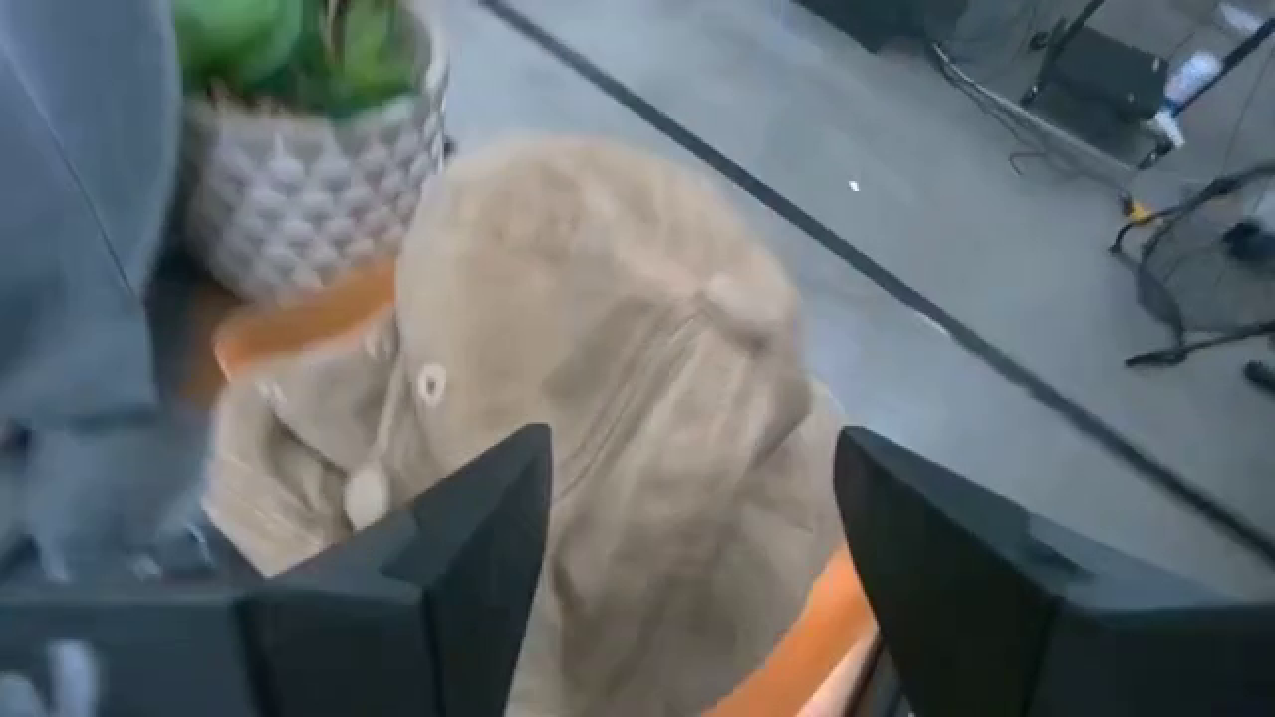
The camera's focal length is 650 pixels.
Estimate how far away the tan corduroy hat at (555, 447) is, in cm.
15.9
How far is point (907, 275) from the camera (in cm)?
185.8
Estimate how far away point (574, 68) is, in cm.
195.7
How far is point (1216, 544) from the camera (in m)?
1.620
